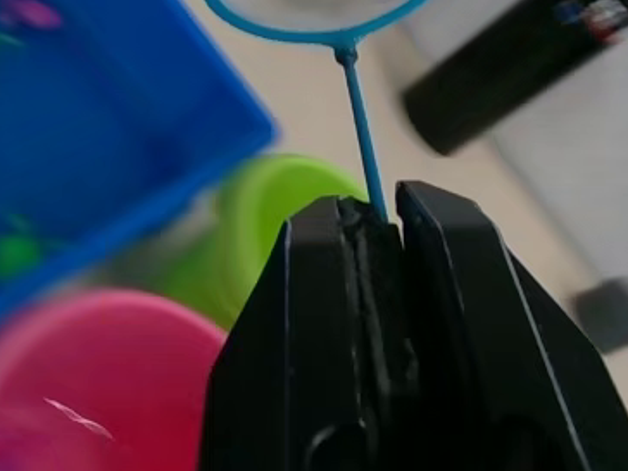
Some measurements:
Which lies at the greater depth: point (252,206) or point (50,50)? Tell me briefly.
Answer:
Probably point (50,50).
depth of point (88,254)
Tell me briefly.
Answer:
228 mm from the camera.
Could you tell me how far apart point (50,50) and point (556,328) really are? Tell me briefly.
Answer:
It comes to 335 mm.
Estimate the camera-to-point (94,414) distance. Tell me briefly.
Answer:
The camera is 238 mm from point (94,414).
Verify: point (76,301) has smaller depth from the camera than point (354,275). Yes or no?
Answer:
no
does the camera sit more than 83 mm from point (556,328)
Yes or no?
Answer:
no
